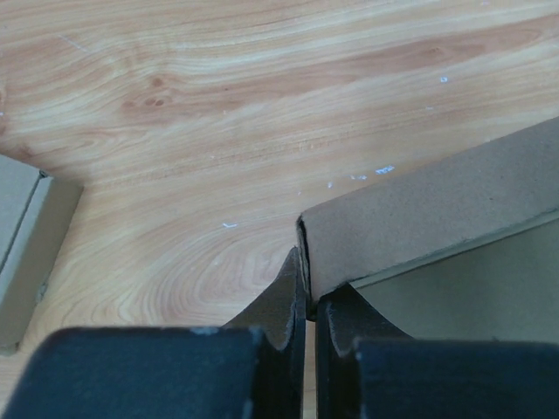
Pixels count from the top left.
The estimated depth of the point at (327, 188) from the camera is 18 cm.
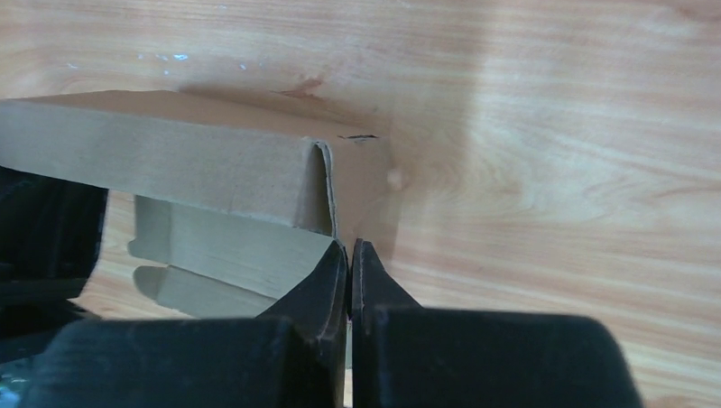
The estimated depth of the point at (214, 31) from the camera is 20 cm.
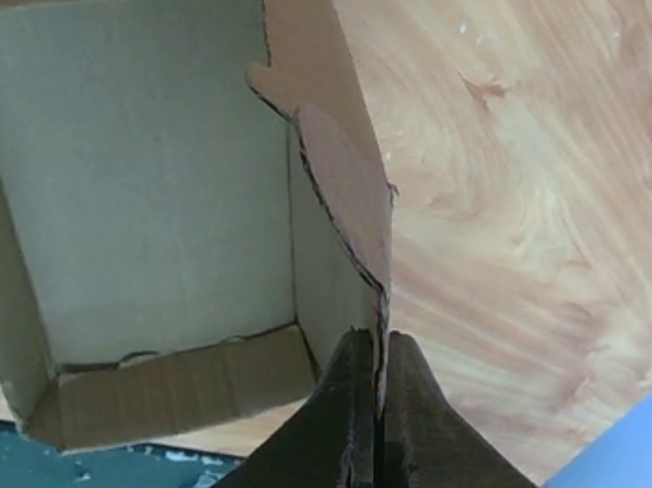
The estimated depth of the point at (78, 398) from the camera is 25 cm.
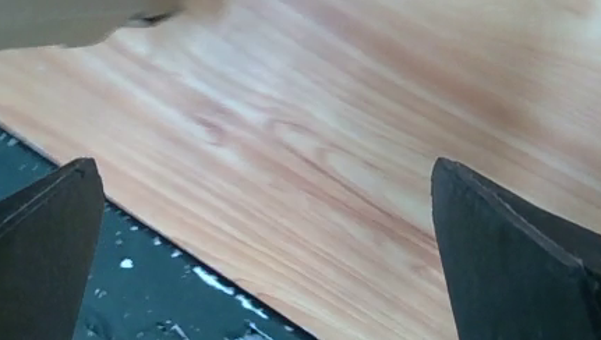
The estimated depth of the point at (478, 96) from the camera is 23 cm.
